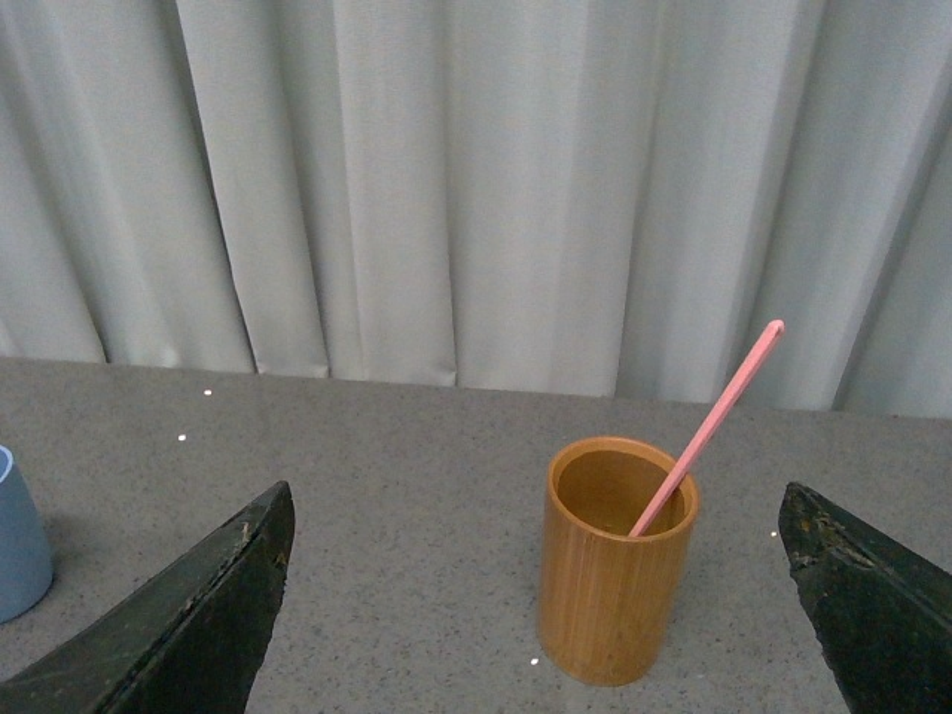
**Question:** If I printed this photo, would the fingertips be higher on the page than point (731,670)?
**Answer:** yes

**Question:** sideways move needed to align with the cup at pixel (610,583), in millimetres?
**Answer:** right by 62 millimetres

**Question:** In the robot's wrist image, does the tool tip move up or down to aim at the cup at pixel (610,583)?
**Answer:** down

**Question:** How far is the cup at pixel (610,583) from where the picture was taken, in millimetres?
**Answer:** 310 millimetres

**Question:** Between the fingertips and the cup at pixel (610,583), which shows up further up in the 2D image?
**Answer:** the fingertips

